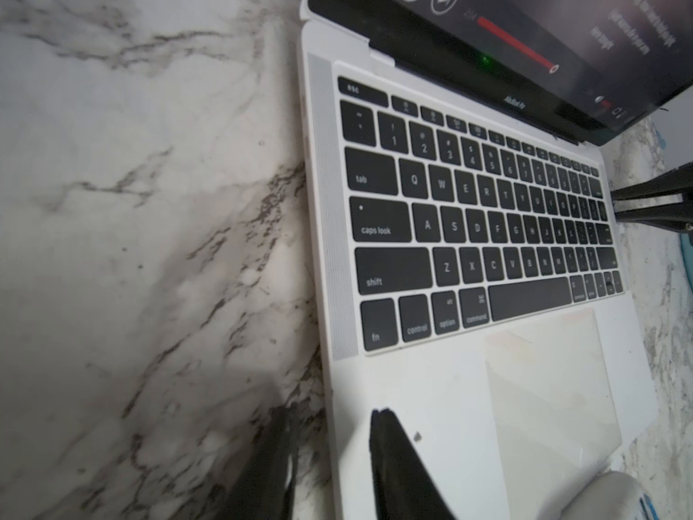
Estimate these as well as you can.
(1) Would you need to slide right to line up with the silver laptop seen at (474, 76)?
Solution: yes
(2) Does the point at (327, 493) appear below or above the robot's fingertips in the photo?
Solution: below
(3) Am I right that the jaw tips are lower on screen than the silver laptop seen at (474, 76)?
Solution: yes
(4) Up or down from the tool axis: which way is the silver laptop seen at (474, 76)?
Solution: up
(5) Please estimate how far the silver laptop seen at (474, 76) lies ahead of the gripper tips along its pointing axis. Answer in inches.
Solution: around 4.6 in
